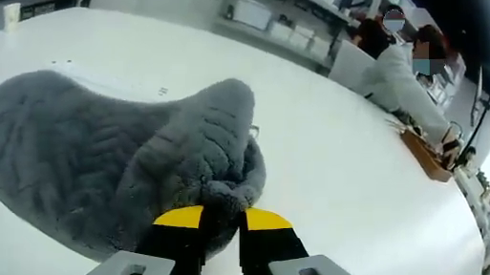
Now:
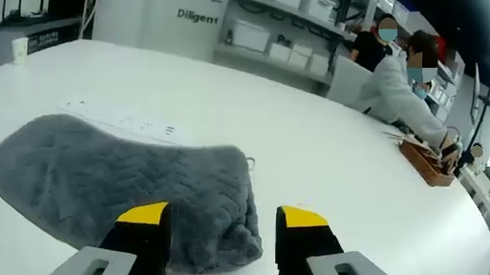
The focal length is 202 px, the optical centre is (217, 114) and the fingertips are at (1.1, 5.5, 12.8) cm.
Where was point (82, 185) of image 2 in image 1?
[51, 146]
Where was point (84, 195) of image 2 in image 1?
[51, 158]
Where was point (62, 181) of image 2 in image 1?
[27, 140]
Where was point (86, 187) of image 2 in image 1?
[55, 149]
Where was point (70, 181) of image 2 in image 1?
[36, 141]
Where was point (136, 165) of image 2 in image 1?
[118, 125]
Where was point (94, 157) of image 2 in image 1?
[69, 113]
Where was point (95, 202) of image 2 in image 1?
[62, 168]
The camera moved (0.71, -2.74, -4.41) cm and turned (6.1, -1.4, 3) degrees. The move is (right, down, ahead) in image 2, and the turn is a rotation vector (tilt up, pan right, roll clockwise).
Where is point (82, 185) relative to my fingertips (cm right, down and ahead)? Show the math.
In image 1: (51, 146)
Lens distortion: too large to triangulate
Estimated depth ≈ 16.7 cm
Right of the camera ≈ -14.2 cm
Down from the camera ≈ 7.5 cm
Offset = (right, down, depth) − fingertips = (-14.2, 7.5, 16.7) − (1.1, 5.5, 12.8) = (-15.3, 2.0, 3.9) cm
Between the fingers? no
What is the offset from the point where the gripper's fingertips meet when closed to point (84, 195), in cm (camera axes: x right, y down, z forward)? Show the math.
In image 1: (51, 158)
Lens distortion: too large to triangulate
Estimated depth ≈ 15.8 cm
Right of the camera ≈ -13.4 cm
Down from the camera ≈ 8.1 cm
Offset = (right, down, depth) − fingertips = (-13.4, 8.1, 15.8) − (1.1, 5.5, 12.8) = (-14.5, 2.6, 3.0) cm
Between the fingers? no
